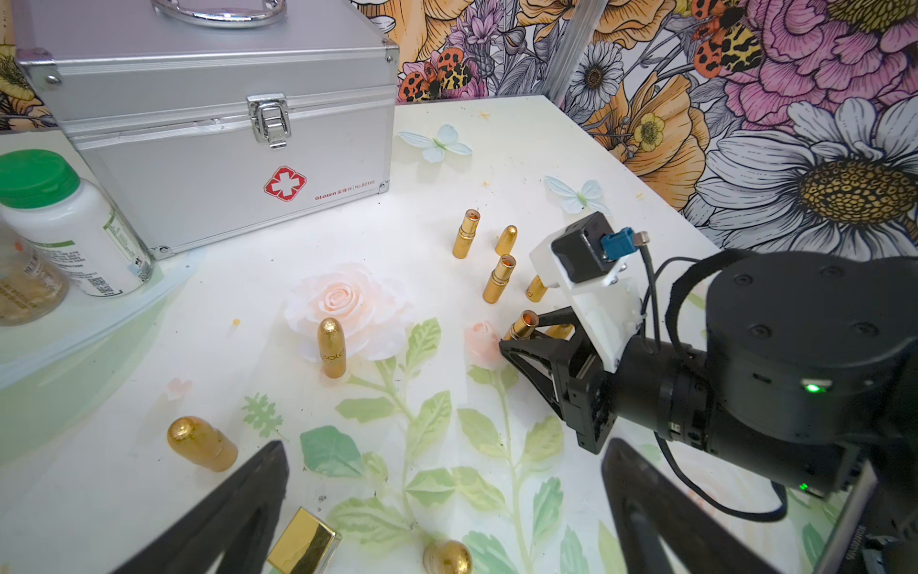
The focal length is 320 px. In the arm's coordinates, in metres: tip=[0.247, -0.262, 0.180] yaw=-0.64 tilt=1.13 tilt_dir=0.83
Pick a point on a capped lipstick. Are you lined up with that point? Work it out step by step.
Capped lipstick: at (331, 348)
Going straight down, the gripper lands at: (400, 508)
Error right in the image ≈ -0.062 m
Error up in the image ≈ 0.088 m
Image right, in the arm's axes = (cos(yaw), sin(yaw)) = (cos(-0.64), sin(-0.64)) = (0.802, -0.597)
Image up, in the arm's axes = (-sin(yaw), cos(yaw)) = (0.597, 0.802)
Move = error right × image right + error up × image up = -0.062 × (0.802, -0.597) + 0.088 × (0.597, 0.802) = (0.003, 0.108) m
New position = tip + move = (0.247, -0.262) + (0.003, 0.108) = (0.250, -0.154) m
Distance to move = √(0.003² + 0.108²) = 0.108 m
Lined up (within 0.02 m)? 0.108 ≥ 0.02, so no
